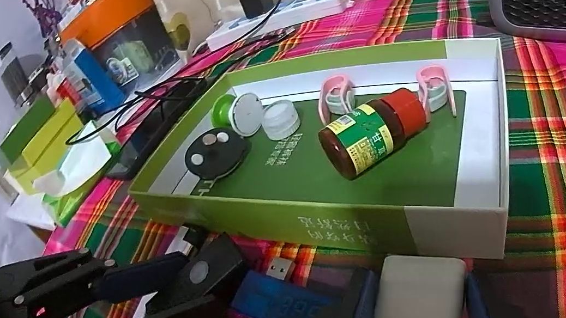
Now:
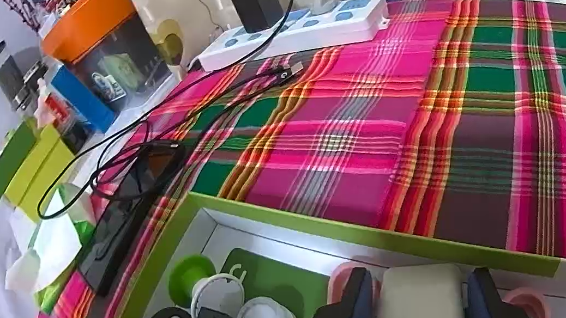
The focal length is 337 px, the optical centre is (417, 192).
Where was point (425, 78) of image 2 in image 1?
[378, 23]
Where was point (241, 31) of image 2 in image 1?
[242, 18]
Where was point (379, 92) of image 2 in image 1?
[347, 33]
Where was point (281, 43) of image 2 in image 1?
[274, 21]
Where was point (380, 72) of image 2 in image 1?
[348, 24]
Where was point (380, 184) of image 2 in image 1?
hidden
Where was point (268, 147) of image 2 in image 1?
hidden
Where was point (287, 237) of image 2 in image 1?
[293, 85]
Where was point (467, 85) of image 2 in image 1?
[406, 21]
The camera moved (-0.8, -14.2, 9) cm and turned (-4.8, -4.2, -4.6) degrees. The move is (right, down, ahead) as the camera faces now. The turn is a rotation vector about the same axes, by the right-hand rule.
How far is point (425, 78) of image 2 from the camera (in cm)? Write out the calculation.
Same point in image 1: (378, 23)
Lens distortion: too large to triangulate
Depth ≈ 25.2 cm
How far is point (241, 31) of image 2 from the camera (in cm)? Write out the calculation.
Same point in image 1: (242, 18)
Lens distortion: too large to triangulate
Depth ≈ 36.4 cm
